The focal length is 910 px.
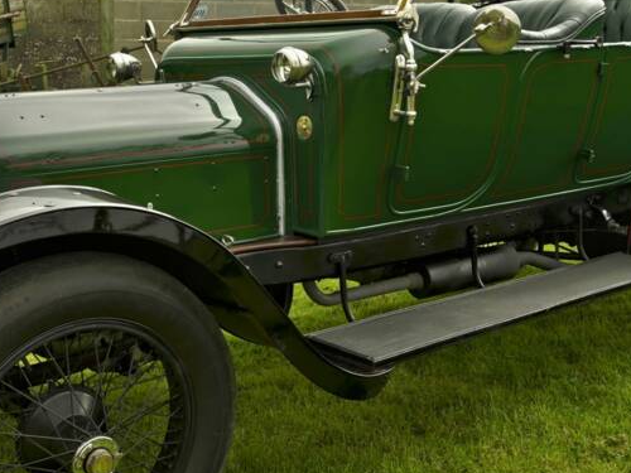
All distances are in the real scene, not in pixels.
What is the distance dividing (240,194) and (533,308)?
1170 mm

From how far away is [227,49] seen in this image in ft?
10.8

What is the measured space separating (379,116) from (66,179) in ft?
3.51

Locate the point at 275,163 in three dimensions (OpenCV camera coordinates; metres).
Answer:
(-0.13, -0.24, 3.03)

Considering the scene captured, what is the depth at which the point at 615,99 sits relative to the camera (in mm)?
3925

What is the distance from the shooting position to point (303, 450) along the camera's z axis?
3.27m

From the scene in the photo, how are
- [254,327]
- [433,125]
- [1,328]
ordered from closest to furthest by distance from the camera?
[1,328] < [254,327] < [433,125]

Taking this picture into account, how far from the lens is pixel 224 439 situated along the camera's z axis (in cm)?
253

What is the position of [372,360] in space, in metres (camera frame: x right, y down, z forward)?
(0.18, 0.38, 2.81)

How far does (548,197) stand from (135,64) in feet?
6.08

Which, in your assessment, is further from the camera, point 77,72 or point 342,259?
point 77,72

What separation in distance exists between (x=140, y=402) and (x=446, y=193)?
1423 mm

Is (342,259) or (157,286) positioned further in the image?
(342,259)

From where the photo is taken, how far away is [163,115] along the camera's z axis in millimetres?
2847

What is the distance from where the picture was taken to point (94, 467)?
232 cm

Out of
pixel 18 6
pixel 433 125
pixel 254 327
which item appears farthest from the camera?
pixel 18 6

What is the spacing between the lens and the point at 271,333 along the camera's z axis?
2650 mm

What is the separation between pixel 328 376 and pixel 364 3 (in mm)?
1457

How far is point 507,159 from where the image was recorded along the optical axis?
3.61 meters

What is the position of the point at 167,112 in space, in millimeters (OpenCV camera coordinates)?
(-470, -392, 2863)

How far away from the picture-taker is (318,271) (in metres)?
3.12

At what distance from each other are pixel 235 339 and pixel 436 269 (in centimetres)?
130

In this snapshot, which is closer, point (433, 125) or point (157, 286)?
point (157, 286)
